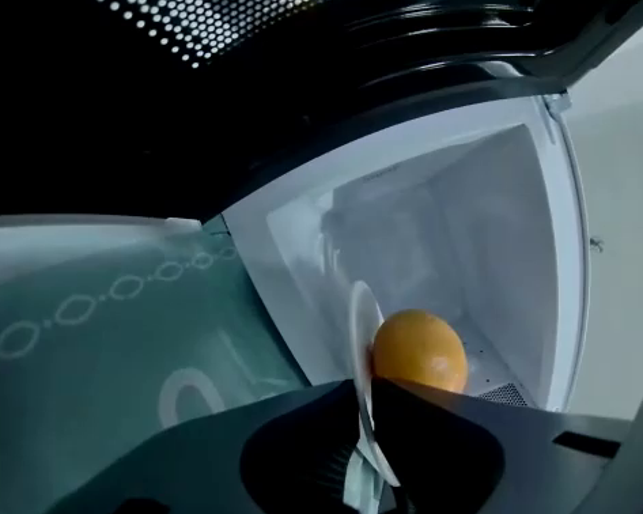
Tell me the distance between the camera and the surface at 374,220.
Around 359 mm.
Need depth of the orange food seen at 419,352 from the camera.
Around 96 mm.
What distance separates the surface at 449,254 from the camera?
Around 335 mm.
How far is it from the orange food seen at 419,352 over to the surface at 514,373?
Around 223 mm.
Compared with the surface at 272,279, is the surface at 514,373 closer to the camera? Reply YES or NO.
NO.
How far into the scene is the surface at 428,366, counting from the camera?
Around 92 mm.
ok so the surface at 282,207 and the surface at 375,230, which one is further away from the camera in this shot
The surface at 375,230.
